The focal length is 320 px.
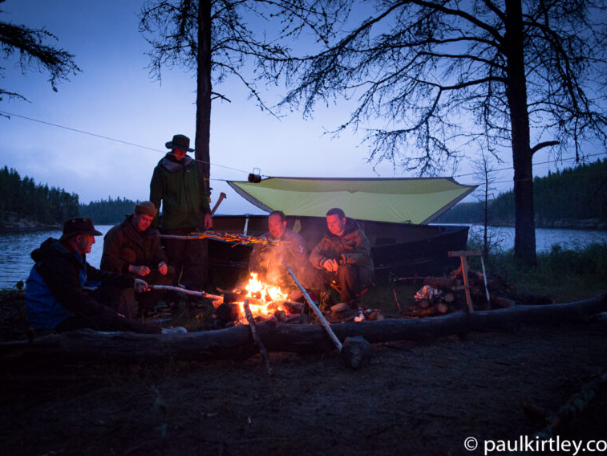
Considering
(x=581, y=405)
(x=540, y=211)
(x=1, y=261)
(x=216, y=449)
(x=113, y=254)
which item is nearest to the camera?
(x=216, y=449)

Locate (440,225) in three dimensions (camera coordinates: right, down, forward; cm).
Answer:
(328, -4, 788)

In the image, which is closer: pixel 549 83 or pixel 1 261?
pixel 549 83

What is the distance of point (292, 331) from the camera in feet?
11.0

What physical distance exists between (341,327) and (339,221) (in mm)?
2288

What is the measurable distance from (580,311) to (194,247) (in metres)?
5.85

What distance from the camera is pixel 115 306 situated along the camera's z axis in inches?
161

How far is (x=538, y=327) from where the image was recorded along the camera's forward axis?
14.4 ft

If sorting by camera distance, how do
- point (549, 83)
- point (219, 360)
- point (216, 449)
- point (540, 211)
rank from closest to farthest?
point (216, 449), point (219, 360), point (549, 83), point (540, 211)

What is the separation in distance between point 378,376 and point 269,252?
8.74 ft

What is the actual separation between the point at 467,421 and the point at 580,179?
47829 millimetres

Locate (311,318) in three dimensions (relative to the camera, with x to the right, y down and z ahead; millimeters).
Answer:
(113, 1333, 4782)

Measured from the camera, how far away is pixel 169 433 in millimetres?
2063

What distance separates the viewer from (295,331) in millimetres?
3354

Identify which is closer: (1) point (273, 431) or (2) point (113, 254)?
(1) point (273, 431)

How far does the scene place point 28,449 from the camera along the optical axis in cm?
187

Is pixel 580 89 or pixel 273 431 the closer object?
pixel 273 431

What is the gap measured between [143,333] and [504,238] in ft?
31.6

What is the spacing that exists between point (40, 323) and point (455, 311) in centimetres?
467

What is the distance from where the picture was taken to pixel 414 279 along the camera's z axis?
6.92 m

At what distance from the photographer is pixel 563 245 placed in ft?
33.2

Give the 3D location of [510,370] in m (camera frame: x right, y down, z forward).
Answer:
(1.95, 1.35, 3.12)

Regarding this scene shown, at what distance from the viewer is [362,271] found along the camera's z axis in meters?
5.30
